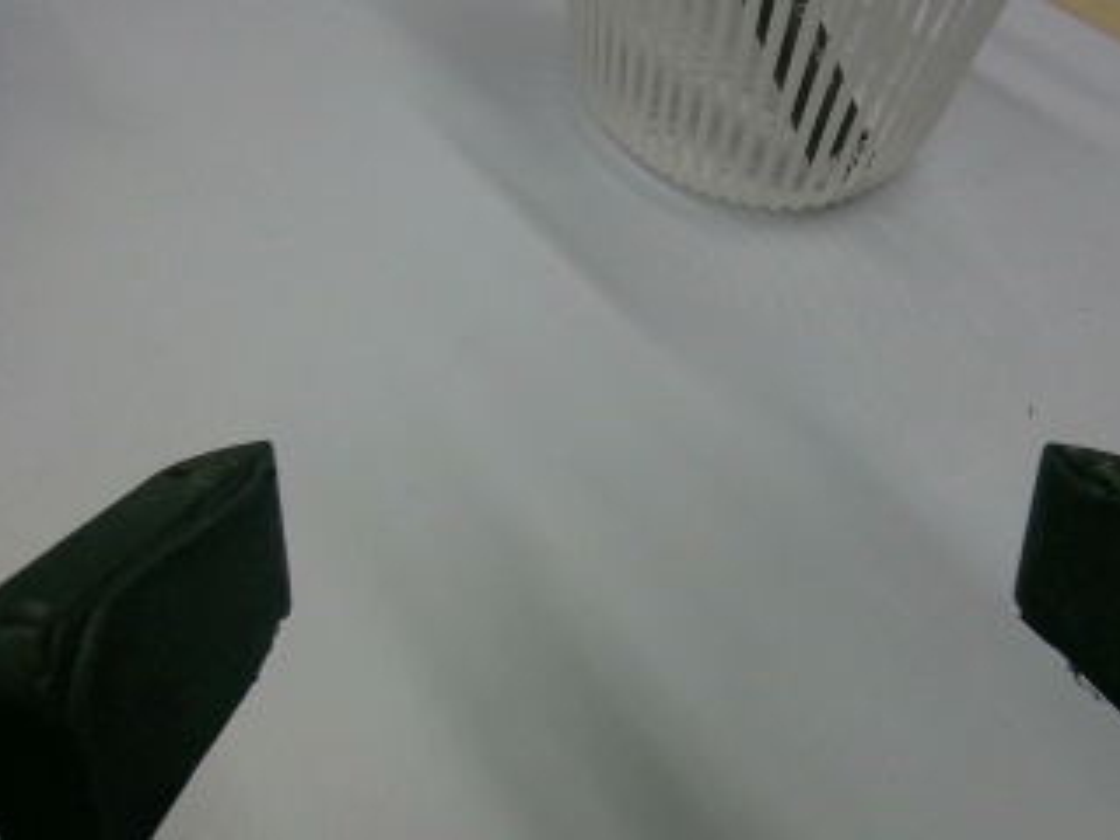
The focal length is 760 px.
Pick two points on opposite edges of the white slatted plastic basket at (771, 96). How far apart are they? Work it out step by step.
Physical span ≈ 10.5 cm
Edges: (593, 105), (943, 105)
Span in the image = 943 − 593 = 350 px
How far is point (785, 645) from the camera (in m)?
0.181
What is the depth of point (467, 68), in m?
0.281
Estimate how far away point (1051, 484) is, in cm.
8.4
